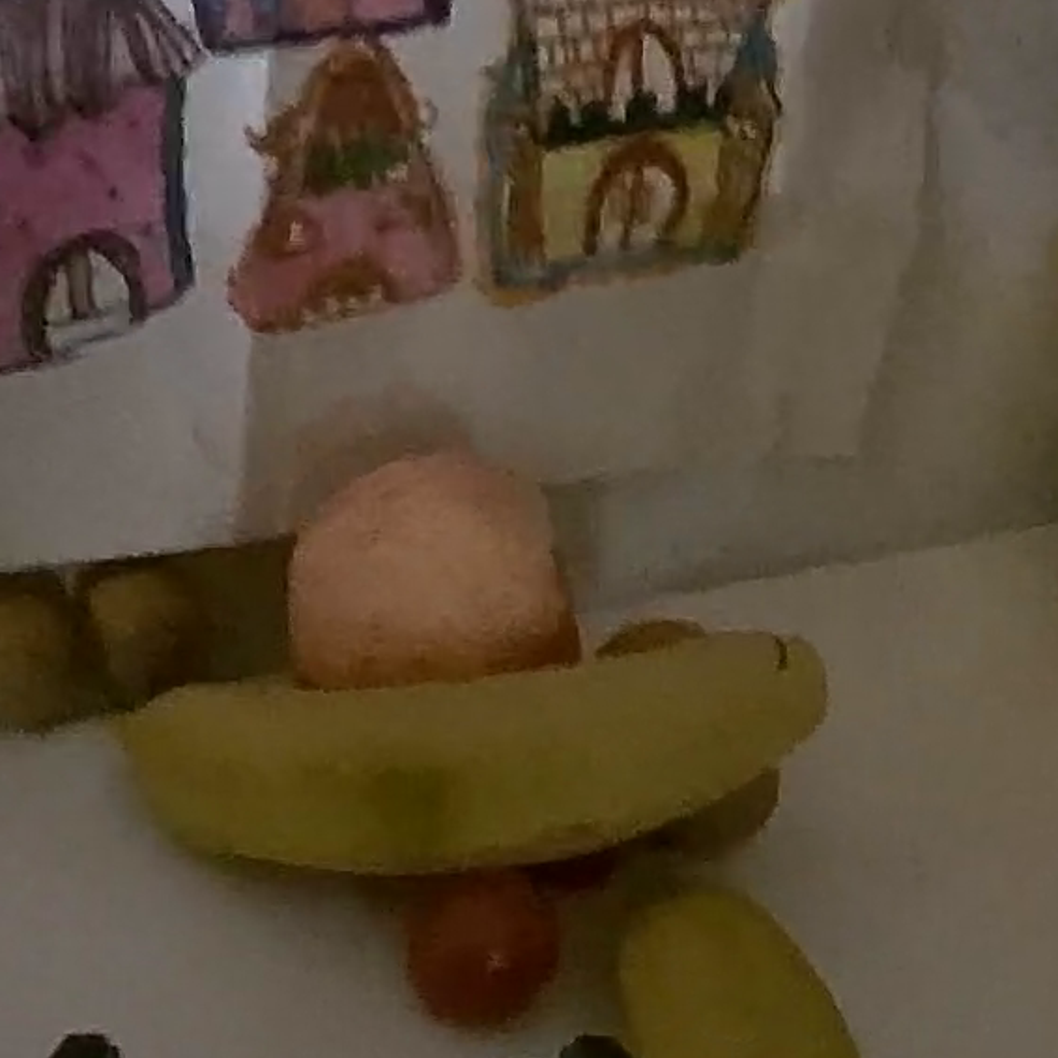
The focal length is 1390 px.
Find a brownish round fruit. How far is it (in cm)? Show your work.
Location: (485, 941)
Edges: (484, 873), (484, 1029)
Size in pixels = 1029 - 873 = 156 px
Physical size: about 2.6 cm
Depth = focal length * physical size / size in pixels = 1390 * 2.6 / 156 = 23.2 cm
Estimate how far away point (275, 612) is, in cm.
30.0
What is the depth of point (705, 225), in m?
0.30
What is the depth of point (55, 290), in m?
0.25
